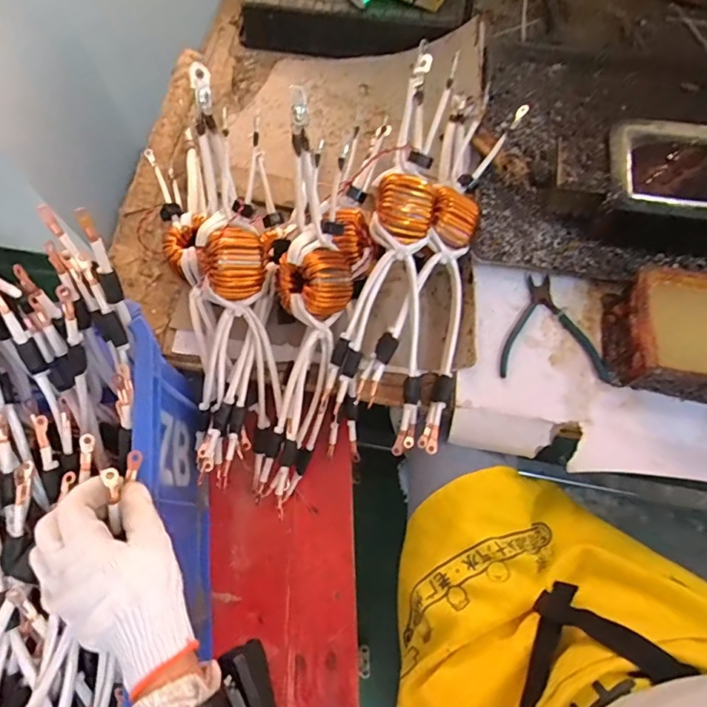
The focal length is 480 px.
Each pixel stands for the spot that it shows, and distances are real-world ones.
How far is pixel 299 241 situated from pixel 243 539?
36.2 centimetres

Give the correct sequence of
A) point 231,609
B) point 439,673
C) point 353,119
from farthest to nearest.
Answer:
point 353,119, point 231,609, point 439,673

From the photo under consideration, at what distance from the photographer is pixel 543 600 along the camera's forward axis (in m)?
0.467

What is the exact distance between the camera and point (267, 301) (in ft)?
1.942

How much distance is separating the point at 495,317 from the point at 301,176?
28.7cm

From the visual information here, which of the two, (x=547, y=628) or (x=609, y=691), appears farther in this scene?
(x=547, y=628)

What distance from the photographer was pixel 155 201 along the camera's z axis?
0.684 metres

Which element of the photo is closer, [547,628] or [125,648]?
[125,648]

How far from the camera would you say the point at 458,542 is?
0.524 meters

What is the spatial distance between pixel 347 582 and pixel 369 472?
631 millimetres

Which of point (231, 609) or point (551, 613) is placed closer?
point (551, 613)

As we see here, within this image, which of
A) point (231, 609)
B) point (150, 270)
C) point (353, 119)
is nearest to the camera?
point (231, 609)

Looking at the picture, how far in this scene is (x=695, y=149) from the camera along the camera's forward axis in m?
0.582

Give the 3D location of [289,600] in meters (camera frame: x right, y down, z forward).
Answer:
(-0.074, 0.287, 0.554)

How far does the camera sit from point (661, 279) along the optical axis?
567 millimetres

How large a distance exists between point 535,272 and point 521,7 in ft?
1.697

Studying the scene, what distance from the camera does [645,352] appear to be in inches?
19.93

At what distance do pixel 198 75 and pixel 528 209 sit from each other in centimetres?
45.1

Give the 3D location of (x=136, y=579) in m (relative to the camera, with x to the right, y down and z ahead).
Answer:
(-0.153, 0.159, 0.337)

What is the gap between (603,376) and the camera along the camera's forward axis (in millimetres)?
566

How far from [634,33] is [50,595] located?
1.044 metres

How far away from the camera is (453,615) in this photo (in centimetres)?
48.4

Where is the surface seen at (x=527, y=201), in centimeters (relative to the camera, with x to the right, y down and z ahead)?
(24.2, -21.1, 66.6)
